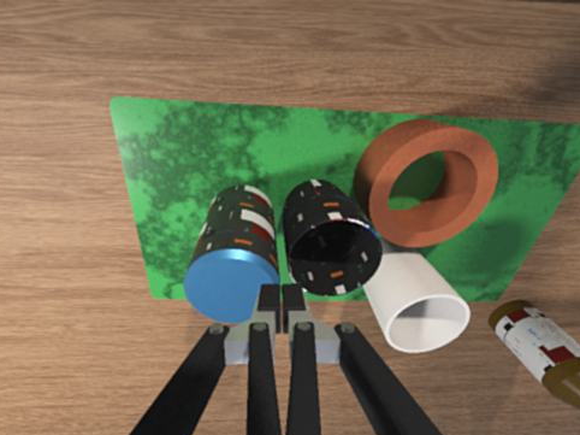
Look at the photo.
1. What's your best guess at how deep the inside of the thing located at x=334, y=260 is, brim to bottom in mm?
About 89 millimeters.
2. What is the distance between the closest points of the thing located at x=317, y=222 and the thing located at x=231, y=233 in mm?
About 7 millimeters.
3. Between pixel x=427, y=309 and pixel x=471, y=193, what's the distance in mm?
About 124 millimeters.
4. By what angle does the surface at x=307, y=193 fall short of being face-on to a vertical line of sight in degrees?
About 87 degrees.
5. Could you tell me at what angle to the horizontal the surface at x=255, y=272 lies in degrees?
About 1 degree.
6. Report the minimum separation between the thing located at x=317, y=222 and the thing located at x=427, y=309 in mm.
About 38 millimeters.
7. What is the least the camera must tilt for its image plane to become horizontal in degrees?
About 28 degrees.
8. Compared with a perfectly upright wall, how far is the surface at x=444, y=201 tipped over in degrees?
About 0 degrees.
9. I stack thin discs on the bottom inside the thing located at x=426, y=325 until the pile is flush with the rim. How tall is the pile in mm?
About 96 millimeters.
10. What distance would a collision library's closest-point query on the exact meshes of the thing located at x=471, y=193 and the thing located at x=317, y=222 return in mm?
About 7 millimeters.
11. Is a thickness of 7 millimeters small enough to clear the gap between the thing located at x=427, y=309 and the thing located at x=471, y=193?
Yes.
